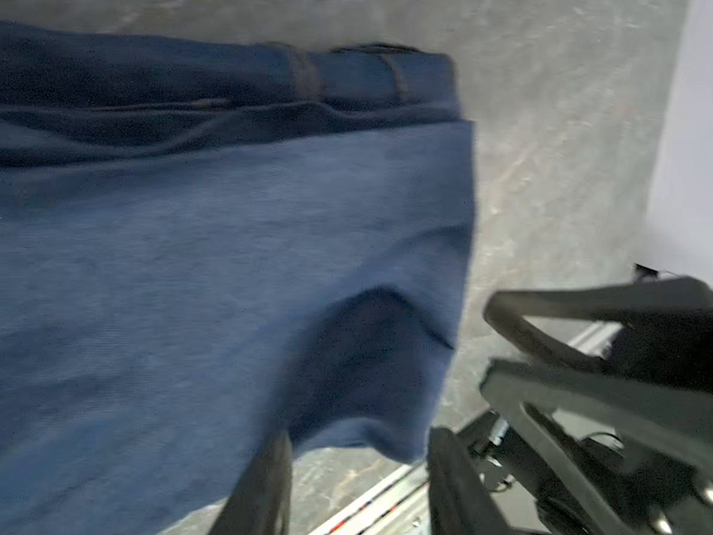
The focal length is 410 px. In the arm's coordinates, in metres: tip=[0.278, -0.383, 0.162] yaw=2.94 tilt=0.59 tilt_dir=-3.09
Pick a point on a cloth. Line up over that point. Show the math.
Cloth: pixel (123, 252)
Where the gripper would land: (223, 291)
Offset right in the picture ≈ -0.033 m
Offset up in the picture ≈ 0.024 m
Picture right, in the arm's axes = (cos(yaw), sin(yaw)) = (cos(2.94), sin(2.94)) = (-0.980, 0.200)
Picture up, in the arm's axes = (-sin(yaw), cos(yaw)) = (-0.200, -0.980)
Move = offset right * picture right + offset up * picture up = -0.033 * (-0.980, 0.200) + 0.024 * (-0.200, -0.980) = (0.028, -0.030) m
New position = tip + move = (0.278, -0.383) + (0.028, -0.030) = (0.306, -0.413) m
Length of the move = sqrt(0.028^2 + (-0.030)^2) = 0.041 m
Lined up already (within 0.02 m)? 0.041 >= 0.02, so no
